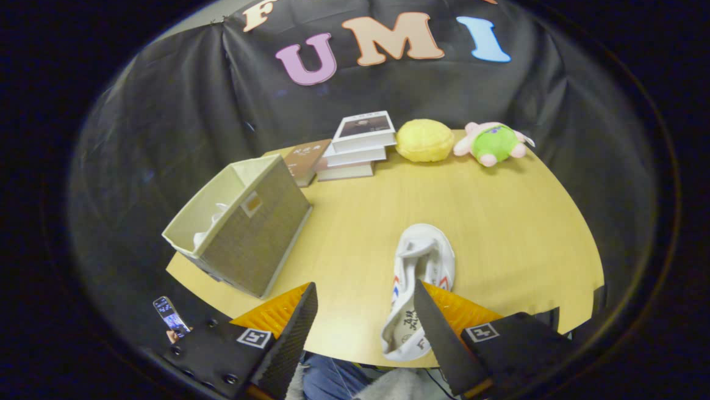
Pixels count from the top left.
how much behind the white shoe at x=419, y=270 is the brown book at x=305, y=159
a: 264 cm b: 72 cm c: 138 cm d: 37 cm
d
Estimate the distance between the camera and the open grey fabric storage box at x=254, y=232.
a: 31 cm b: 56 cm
a
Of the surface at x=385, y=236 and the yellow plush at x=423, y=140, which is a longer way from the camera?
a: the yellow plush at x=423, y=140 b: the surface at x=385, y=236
a
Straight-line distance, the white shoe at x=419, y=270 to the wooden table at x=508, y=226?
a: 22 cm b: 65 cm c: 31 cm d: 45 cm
a
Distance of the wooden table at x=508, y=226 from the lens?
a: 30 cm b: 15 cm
a
